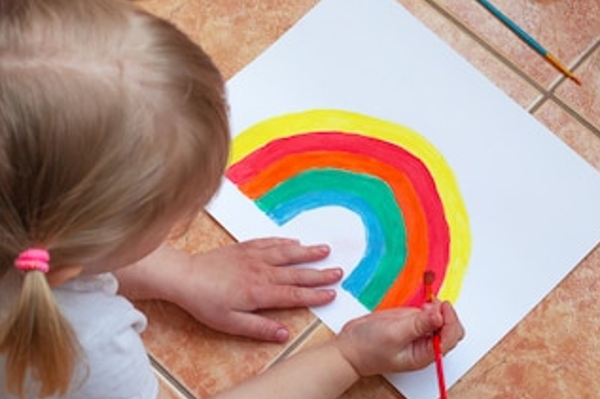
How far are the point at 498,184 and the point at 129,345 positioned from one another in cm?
41

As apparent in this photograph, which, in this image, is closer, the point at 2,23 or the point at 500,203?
the point at 2,23

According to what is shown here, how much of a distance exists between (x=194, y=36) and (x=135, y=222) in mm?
501

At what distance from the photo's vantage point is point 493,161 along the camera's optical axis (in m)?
1.25

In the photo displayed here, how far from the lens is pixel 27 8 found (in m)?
0.84

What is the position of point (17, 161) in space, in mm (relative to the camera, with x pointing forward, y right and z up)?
(811, -163, 22)

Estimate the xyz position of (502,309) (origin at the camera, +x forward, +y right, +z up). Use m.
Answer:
(1.20, 0.18, -0.10)

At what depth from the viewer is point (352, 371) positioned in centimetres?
115

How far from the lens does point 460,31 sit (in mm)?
1311

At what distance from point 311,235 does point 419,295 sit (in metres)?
0.11

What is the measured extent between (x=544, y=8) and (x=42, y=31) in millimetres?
624

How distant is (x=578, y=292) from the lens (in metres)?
1.20

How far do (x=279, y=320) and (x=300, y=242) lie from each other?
0.23 ft

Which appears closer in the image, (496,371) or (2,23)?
(2,23)

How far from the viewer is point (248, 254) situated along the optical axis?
3.98 ft

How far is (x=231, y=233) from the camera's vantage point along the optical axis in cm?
125

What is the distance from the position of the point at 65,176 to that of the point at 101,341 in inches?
7.0

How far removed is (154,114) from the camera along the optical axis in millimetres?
839

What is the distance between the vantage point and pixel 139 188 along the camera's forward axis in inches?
33.1

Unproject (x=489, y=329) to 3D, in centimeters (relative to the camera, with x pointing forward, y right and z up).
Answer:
(119, 16, -11)

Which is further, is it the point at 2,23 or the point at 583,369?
the point at 583,369
